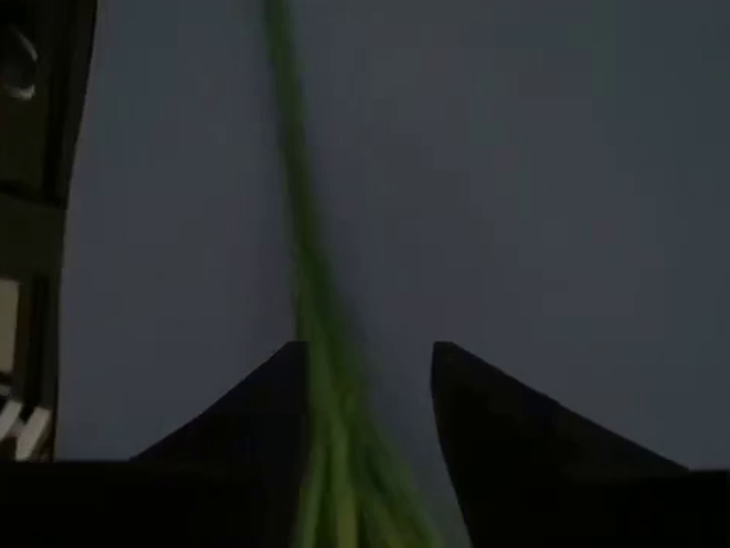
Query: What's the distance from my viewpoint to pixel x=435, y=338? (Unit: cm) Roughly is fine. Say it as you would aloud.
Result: seventeen centimetres
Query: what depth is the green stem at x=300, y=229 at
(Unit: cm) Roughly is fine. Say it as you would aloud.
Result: seventeen centimetres
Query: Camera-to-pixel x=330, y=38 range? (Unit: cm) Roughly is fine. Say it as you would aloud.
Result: sixteen centimetres
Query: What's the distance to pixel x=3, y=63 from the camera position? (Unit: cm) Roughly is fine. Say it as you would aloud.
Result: sixteen centimetres
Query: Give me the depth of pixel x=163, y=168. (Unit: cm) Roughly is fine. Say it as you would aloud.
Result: sixteen centimetres
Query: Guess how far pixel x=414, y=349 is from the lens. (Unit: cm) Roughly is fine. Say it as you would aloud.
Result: seventeen centimetres
